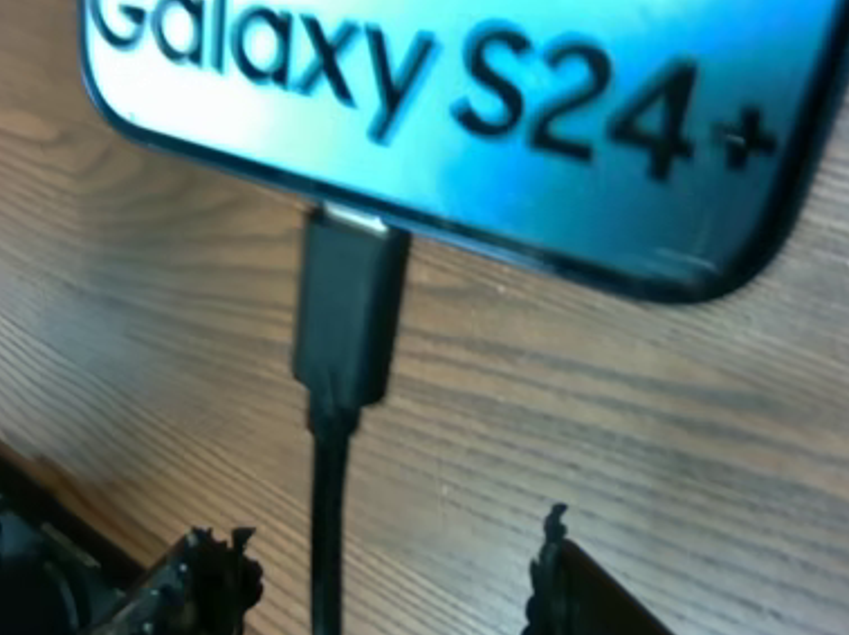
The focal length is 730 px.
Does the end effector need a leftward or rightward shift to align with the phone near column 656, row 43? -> Right
